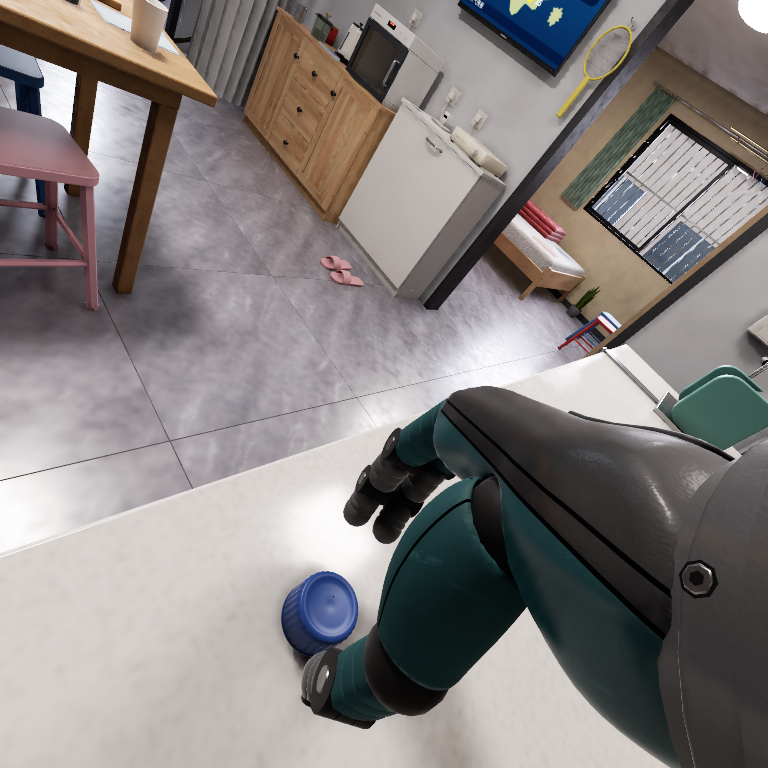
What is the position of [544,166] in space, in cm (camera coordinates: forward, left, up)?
(227.8, -89.9, 121.9)

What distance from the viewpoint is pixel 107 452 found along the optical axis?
1.074 metres

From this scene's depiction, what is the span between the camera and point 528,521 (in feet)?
0.228

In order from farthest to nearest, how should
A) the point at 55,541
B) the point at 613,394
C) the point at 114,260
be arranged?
the point at 114,260 → the point at 613,394 → the point at 55,541

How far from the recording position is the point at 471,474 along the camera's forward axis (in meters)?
0.103

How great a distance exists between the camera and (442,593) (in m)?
0.084

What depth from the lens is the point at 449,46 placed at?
2529 millimetres

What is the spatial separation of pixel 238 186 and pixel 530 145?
68.72 inches

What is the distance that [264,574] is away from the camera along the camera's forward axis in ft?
0.631

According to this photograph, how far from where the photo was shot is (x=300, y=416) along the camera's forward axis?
5.052ft

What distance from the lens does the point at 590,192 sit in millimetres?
5220

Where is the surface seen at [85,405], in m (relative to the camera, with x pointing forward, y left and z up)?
(1.122, 0.824, -0.059)

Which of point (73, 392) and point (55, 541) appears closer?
point (55, 541)

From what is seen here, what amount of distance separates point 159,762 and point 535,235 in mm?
5235

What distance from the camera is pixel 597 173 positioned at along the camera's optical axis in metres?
5.139

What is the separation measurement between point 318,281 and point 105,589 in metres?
2.245

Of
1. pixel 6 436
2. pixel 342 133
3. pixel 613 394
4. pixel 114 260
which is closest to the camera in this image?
pixel 613 394

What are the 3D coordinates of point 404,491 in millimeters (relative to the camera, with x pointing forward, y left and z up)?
(194, -10, -51)

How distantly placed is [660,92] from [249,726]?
257.48 inches

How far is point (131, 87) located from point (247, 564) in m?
1.284

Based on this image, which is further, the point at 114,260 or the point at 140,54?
the point at 114,260

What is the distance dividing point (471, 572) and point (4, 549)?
1.143m

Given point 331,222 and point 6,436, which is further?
point 331,222
